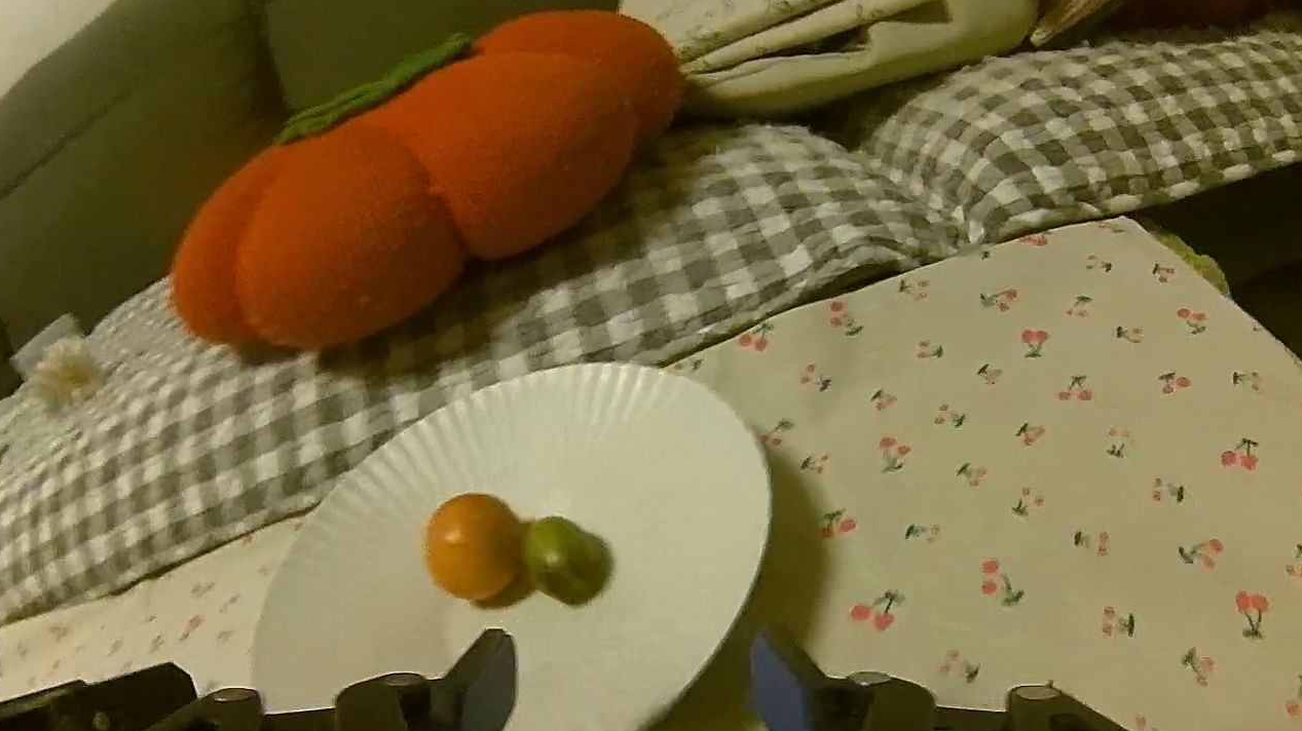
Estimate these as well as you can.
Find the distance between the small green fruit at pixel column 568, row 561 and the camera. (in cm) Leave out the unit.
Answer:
27.8
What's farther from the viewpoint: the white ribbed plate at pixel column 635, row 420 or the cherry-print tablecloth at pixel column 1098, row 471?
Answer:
white ribbed plate
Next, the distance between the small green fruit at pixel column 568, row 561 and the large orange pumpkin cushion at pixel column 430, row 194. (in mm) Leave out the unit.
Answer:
200
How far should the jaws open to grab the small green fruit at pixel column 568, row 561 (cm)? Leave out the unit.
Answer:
3.5
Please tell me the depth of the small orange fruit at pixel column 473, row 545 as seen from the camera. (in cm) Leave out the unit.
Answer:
28.3
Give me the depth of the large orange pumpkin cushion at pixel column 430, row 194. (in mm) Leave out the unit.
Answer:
353
